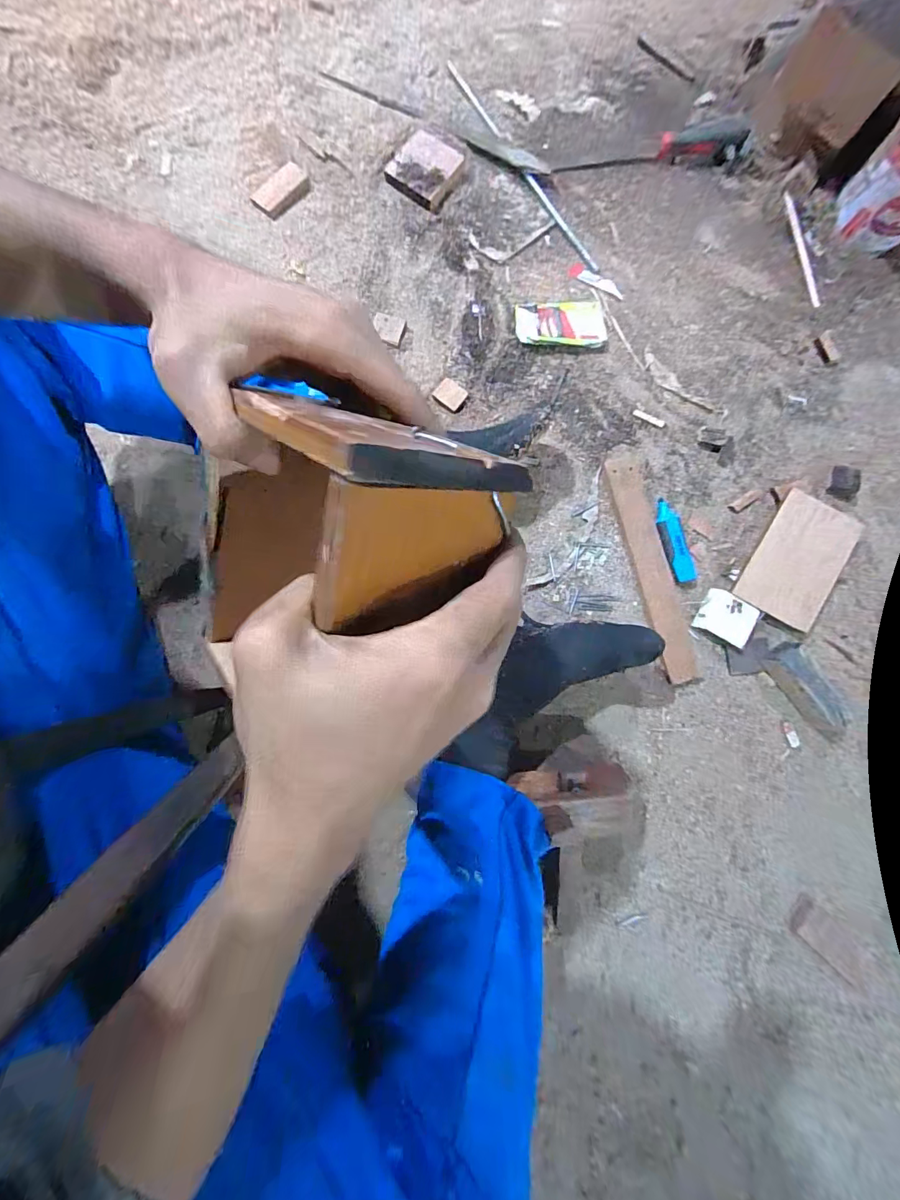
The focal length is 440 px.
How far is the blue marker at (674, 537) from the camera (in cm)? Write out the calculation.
Edges: (660, 498), (689, 585)
Actual span across the line of sight ≈ 10.4 cm
Apparent span = sqrt((689 - 660)^2 + (585 - 498)^2) = 92 px
Distance from the camera = focal length * actual span / apparent span = 440 * 10.4 / 92 = 49.7 cm
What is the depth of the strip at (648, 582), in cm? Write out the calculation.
Edges: (616, 456), (687, 685)
Actual span across the line of sight ≈ 27.6 cm
Apparent span = sqrt((687 - 616)^2 + (685 - 456)^2) = 240 px
Distance from the camera = focal length * actual span / apparent span = 440 * 27.6 / 240 = 50.6 cm
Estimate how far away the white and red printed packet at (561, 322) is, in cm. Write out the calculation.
Edges: (514, 324), (606, 324)
Actual span across the line of sight ≈ 11.4 cm
Apparent span = 606 - 514 = 92 px
Distance from the camera = focal length * actual span / apparent span = 440 * 11.4 / 92 = 54.5 cm
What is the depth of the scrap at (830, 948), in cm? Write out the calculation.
Edges: (791, 911), (863, 978)
Actual span across the line of sight ≈ 9.9 cm
Apparent span = sqrt((863 - 791)^2 + (978 - 911)^2) = 98 px
Distance from the camera = focal length * actual span / apparent span = 440 * 9.9 / 98 = 44.4 cm
